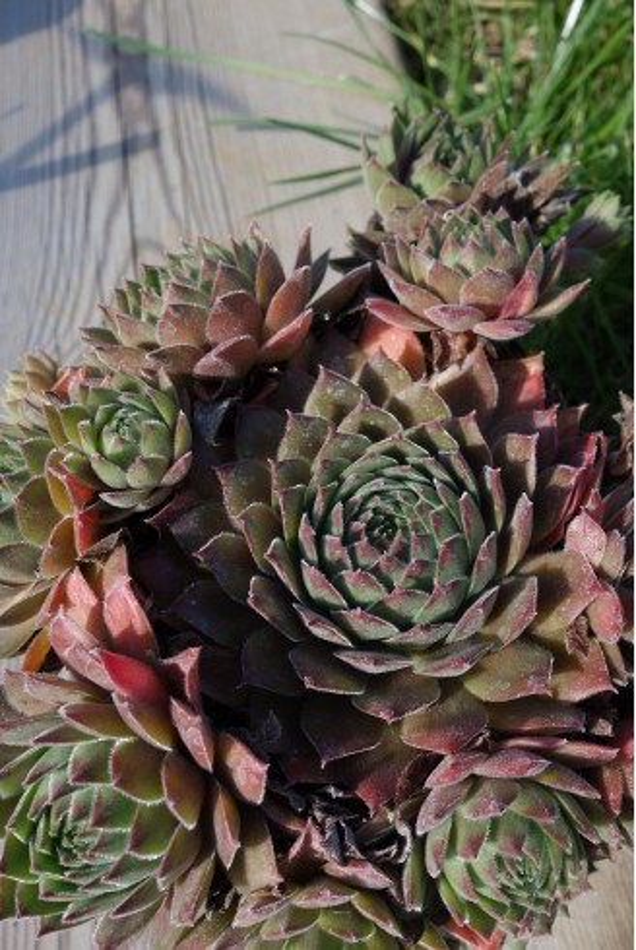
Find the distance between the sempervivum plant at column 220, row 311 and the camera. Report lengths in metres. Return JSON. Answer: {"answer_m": 0.34}
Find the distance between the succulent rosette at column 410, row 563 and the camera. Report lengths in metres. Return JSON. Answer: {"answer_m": 0.31}
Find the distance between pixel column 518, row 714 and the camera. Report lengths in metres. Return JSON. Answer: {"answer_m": 0.33}
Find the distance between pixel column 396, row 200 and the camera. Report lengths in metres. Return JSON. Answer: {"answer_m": 0.38}
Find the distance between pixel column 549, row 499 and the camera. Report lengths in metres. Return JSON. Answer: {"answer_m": 0.34}
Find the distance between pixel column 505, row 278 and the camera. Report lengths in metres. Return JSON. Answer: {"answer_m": 0.35}
